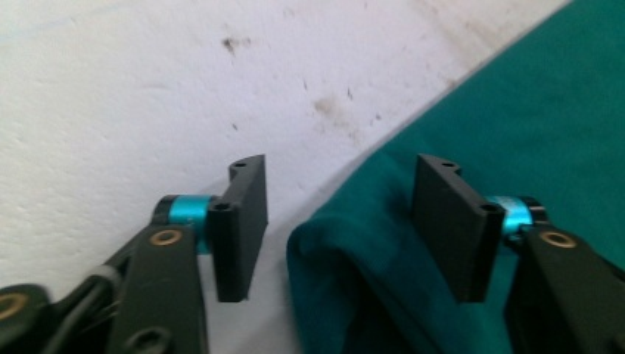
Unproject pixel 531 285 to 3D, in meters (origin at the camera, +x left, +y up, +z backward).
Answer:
(-0.043, -0.022, -0.063)

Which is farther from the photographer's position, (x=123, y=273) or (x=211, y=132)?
(x=211, y=132)

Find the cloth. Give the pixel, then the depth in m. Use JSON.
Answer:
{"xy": [531, 133], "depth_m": 0.147}

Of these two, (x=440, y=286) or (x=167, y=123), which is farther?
(x=167, y=123)

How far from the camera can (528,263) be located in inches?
2.58

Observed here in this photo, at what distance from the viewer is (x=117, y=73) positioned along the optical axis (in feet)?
0.401

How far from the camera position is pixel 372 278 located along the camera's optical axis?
0.088 metres

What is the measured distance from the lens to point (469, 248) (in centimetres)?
7.3

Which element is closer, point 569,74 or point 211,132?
point 211,132

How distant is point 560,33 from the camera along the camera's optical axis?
197 mm

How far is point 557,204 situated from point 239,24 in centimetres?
15.7

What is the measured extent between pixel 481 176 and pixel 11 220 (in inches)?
6.19

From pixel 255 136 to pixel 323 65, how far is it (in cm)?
5.2

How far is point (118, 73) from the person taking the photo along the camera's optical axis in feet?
0.401

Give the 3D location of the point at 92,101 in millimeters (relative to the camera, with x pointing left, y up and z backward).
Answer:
(80, 27, -115)

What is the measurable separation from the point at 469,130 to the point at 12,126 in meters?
0.170

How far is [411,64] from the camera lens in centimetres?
16.7

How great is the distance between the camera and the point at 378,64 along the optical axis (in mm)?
161
